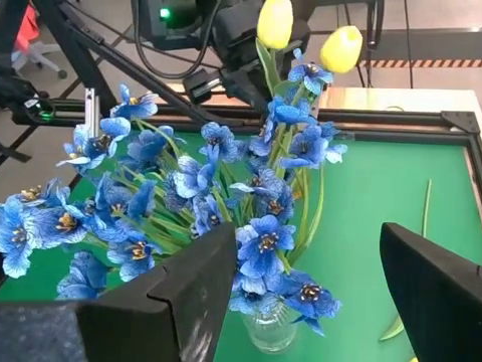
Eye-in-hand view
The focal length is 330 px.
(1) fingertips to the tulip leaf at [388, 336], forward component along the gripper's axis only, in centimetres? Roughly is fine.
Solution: About 22 centimetres
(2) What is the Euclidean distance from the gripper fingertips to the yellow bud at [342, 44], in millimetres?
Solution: About 174 millimetres
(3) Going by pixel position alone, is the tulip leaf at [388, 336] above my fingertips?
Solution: No
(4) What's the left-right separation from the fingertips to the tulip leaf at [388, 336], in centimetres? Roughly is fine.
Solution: Right: 13 centimetres
